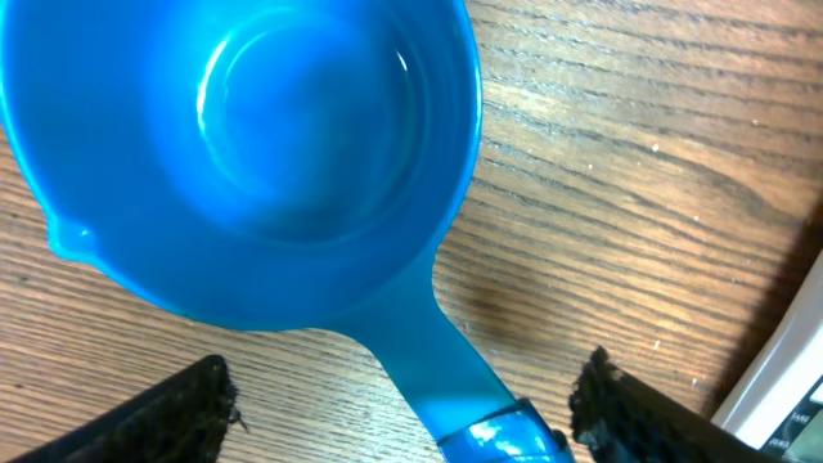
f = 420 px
Suppose the image is mirrored across its horizontal midline. Is the white scale @ (769, 412) then left or right of centre?
Answer: right
Which way does the small blue scoop @ (244, 134) travel if it's shoved outward, away from the photo's middle, left or right?
Answer: left
Which way should the gripper move sideways to back away from the small blue scoop @ (244, 134), left or right, from the camera's view?
Answer: right
